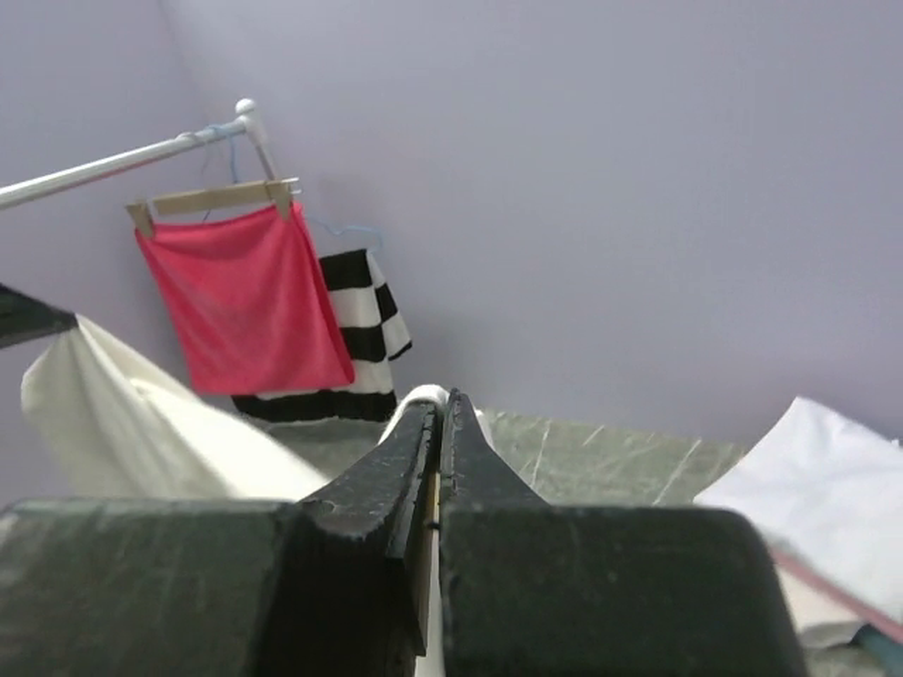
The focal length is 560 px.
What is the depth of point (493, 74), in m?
0.73
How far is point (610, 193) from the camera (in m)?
0.73
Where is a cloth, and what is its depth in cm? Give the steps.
Location: (240, 281)
Edges: (218, 222), (273, 389)
Size in the image = sqrt((273 - 218)^2 + (389 - 222)^2) = 176 px
Physical size: about 27.6 cm
Distance = focal length * physical size / size in the image = 560 * 27.6 / 176 = 87.8 cm
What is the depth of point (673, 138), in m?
0.67
